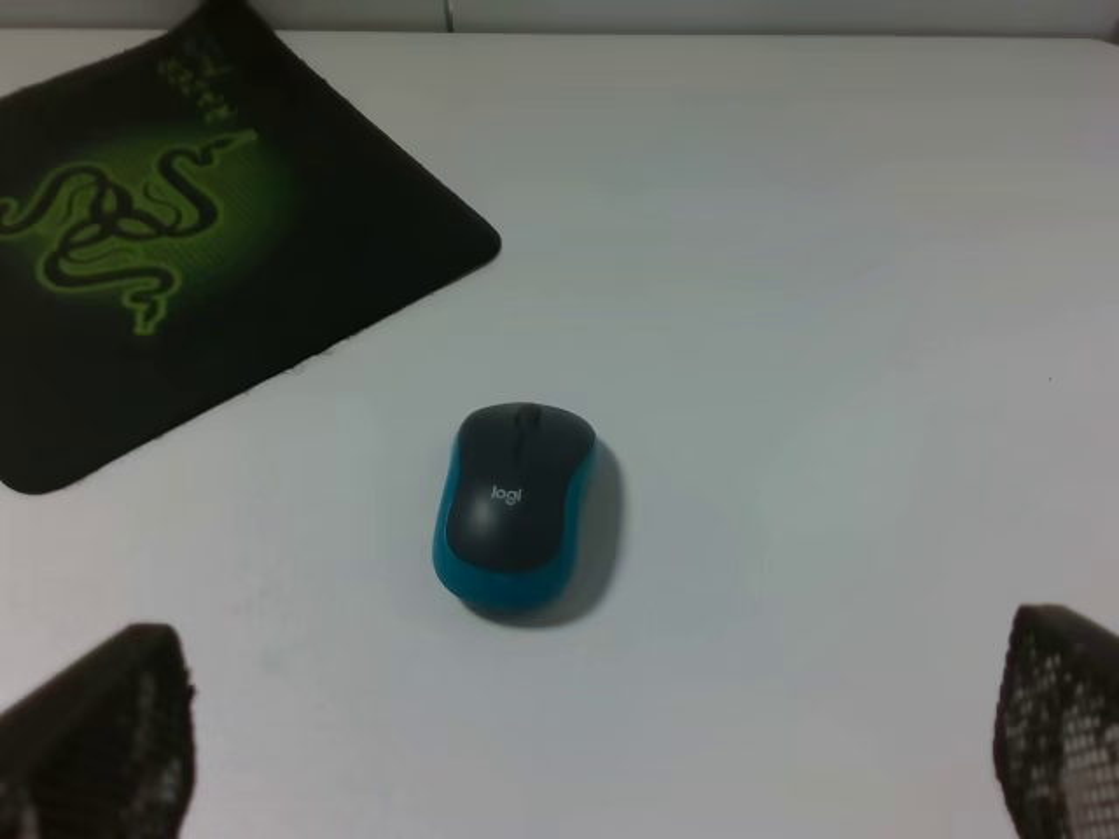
Q1. Grasp planning: width of the mouse at (521,455)? Answer in a sentence.
A1. The mouse at (521,455) is approximately 5.3cm in width.

